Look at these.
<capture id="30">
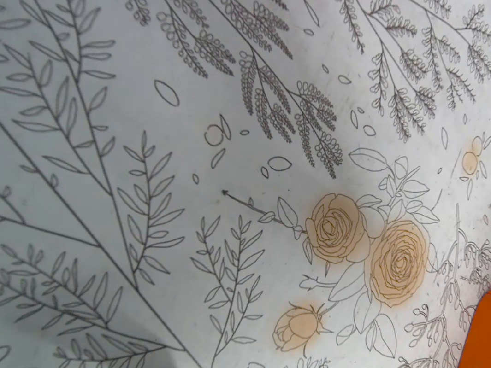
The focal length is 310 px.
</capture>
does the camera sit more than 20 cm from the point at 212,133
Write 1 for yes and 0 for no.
0
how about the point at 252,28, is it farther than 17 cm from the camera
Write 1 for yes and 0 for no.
0
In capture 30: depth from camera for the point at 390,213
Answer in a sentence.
Its depth is about 12.8 cm.
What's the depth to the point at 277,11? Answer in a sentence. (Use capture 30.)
It's roughly 10.8 cm from the lens.
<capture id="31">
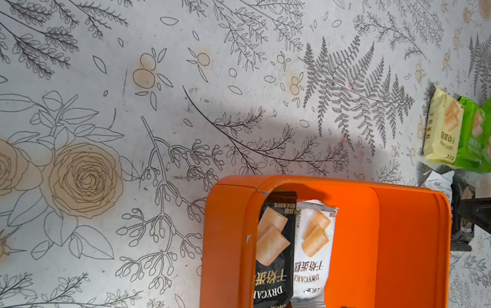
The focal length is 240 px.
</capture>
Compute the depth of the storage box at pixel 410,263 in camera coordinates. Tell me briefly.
22.6 cm.
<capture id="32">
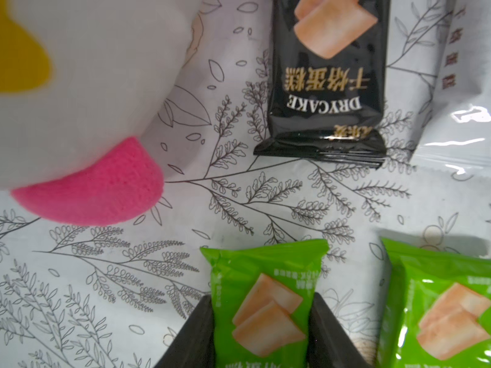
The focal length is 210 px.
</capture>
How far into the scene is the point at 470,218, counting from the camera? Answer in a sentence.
I'd estimate 8.8 cm.
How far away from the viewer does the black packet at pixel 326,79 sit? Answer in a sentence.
The black packet at pixel 326,79 sits about 7.5 cm away.
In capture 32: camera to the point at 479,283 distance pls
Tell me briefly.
Roughly 7.8 cm.
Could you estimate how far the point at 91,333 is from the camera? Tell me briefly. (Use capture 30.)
Depth: 9.7 cm.
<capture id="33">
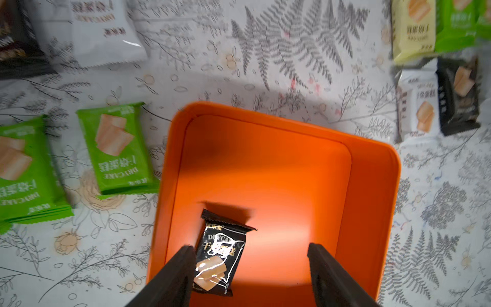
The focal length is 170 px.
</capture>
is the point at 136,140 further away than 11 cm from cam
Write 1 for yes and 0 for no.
1
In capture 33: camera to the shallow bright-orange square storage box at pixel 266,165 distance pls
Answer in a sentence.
It's 18.1 cm away.
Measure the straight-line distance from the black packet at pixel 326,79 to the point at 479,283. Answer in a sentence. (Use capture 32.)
The distance is about 9.8 cm.
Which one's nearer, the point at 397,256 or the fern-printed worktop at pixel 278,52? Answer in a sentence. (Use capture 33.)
Pretty sure it's the fern-printed worktop at pixel 278,52.
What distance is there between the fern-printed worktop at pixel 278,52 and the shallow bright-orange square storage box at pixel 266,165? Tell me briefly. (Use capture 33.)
Somewhere around 10.9 cm.
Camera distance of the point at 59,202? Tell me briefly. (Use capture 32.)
Approximately 6.1 cm.
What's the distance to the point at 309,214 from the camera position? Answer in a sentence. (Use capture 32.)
That's 9.3 cm.
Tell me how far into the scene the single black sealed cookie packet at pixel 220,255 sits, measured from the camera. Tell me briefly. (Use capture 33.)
About 15.9 cm from the camera.
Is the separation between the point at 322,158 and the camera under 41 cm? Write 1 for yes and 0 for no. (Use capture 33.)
1
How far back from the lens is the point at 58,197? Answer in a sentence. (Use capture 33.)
I'd say 14.5 cm.
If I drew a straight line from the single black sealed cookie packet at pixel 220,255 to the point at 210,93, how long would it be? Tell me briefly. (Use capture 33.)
Close to 14.4 cm.
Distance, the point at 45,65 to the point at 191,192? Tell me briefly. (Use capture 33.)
15.3 cm or so.
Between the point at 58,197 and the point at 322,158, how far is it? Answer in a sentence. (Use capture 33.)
My estimate is 24.8 cm.
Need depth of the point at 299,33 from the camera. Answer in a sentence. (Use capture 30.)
The camera is 11.1 cm from the point at 299,33.
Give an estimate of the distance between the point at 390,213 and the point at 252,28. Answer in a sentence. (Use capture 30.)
I'd say 8.8 cm.
